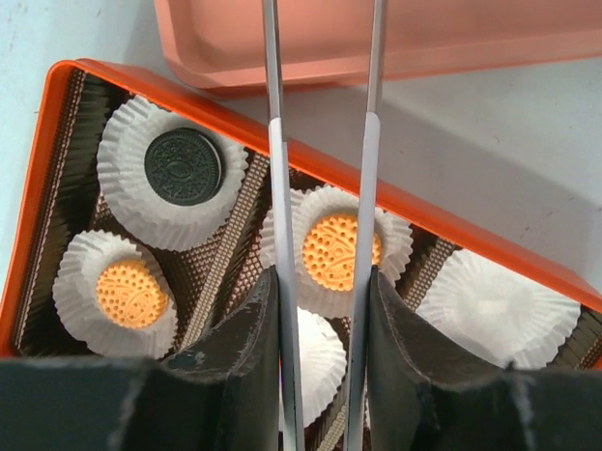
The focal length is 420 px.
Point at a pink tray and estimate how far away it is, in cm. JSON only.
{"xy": [452, 36], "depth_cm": 21.7}
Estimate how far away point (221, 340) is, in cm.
8.6
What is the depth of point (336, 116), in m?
0.247
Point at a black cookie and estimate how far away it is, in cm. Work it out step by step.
Position in the image: (182, 159)
Endpoints: (183, 127), (183, 205)
Size in pixels = 205 - 127 = 78 px
Physical size: about 4.6 cm
Distance from the camera = focal length * physical size / size in pixels = 420 * 4.6 / 78 = 24.8 cm
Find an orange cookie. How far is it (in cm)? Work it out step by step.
Position in the image: (329, 241)
Endpoints: (326, 286), (331, 215)
Size in pixels = sqrt((331 - 326)^2 + (286 - 215)^2) = 71 px
Physical size: about 4.5 cm
Distance from the camera = focal length * physical size / size in pixels = 420 * 4.5 / 71 = 26.6 cm
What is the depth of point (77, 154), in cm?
23.1
